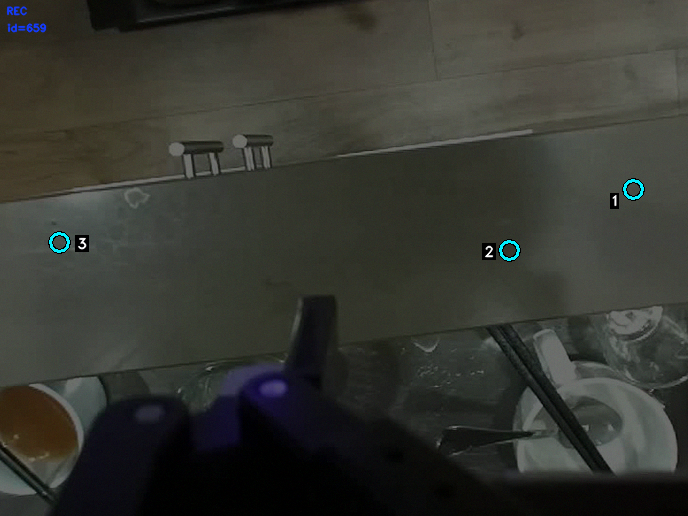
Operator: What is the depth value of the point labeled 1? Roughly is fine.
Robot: 337 mm.
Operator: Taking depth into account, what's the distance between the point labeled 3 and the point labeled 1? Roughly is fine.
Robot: 285 mm.
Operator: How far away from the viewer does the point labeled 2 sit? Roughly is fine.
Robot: 347 mm.
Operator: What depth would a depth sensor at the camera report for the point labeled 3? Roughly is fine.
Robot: 360 mm.
